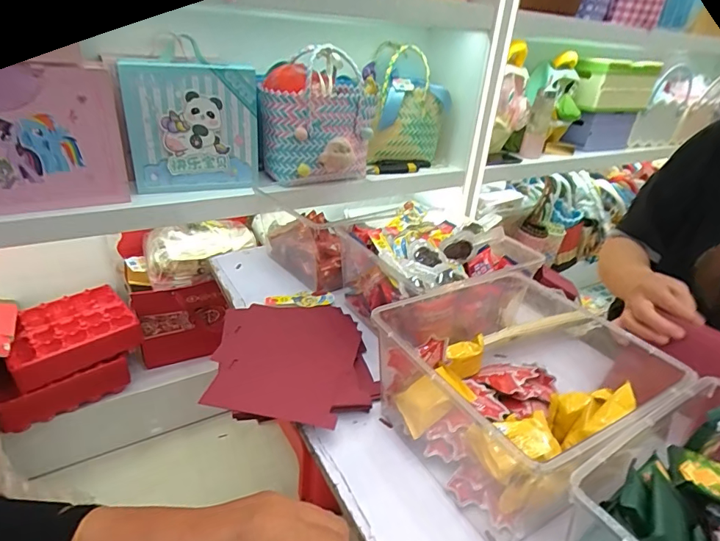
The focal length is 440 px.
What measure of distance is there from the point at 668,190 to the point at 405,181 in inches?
22.99

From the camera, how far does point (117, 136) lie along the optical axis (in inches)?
31.97

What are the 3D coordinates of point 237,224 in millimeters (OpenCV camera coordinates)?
(-299, -112, 1079)

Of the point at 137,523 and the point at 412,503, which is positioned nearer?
the point at 137,523

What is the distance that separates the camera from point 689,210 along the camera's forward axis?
0.74 metres

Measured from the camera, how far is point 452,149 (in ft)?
4.23

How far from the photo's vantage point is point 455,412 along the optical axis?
0.52m

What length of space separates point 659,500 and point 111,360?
0.99 m

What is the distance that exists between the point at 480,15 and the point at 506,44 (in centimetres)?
10.0

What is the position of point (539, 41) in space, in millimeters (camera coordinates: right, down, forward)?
(518, -660, 1272)

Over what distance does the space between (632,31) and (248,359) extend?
1.65 m

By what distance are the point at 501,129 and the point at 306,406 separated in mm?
1111

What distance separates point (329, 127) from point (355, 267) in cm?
39.9

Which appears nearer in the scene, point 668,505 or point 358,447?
point 668,505

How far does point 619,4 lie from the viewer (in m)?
1.33

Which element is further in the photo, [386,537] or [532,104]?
[532,104]

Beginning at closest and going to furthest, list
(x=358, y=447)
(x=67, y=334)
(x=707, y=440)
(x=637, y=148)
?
(x=707, y=440) < (x=358, y=447) < (x=67, y=334) < (x=637, y=148)

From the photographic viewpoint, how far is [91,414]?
101.5 cm

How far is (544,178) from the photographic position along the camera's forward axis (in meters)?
1.52

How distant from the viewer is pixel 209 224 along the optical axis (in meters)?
1.02

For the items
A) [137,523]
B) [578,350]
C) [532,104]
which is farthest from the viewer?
[532,104]

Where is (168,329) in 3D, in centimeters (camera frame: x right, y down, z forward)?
(-46.2, 14.3, 106.3)

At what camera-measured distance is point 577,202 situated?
5.263 feet
